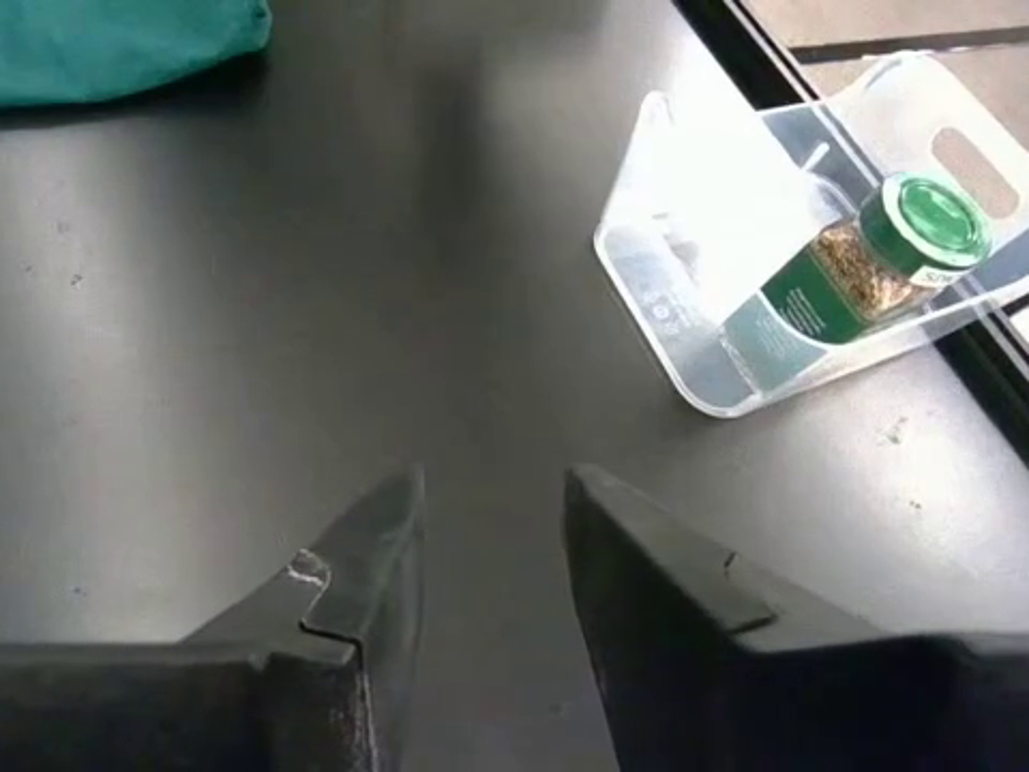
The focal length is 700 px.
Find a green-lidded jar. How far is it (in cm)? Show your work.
Pixel: (882, 258)
Opposite edges: (845, 221), (914, 305)
Size in pixels = √((914 - 845)² + (305 - 221)²) = 109 px
Real size ≈ 4.2 cm
Depth = focal length × real size / size in pixels = 700 × 4.2 / 109 = 27.0 cm
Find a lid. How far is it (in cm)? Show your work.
Pixel: (925, 224)
Opposite edges: (860, 228), (984, 218)
Size in pixels = √((984 - 860)² + (228 - 218)²) = 124 px
Real size ≈ 4.5 cm
Depth = focal length × real size / size in pixels = 700 × 4.5 / 124 = 25.4 cm
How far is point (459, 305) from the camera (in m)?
0.335
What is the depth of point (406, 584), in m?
0.082
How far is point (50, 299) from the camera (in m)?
0.297
